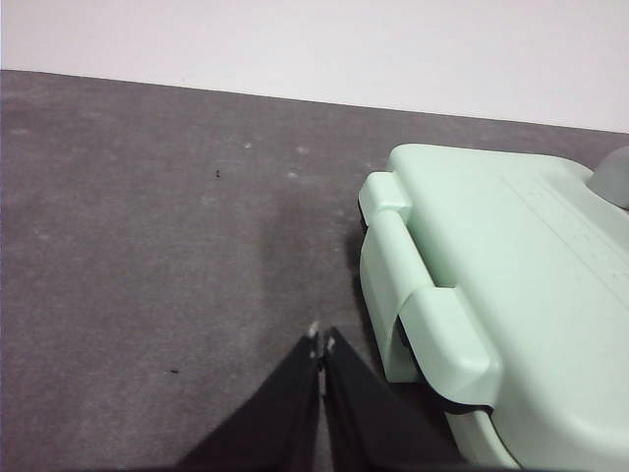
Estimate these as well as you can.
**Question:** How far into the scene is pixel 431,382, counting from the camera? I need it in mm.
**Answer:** 188 mm

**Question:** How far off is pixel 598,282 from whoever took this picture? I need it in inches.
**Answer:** 8.5 in

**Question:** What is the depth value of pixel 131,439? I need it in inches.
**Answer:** 8.4 in

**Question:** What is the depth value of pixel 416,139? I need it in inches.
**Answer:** 24.2 in

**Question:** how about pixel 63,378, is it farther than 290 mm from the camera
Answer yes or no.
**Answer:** no

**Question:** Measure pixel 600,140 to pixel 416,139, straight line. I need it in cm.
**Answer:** 34.1 cm

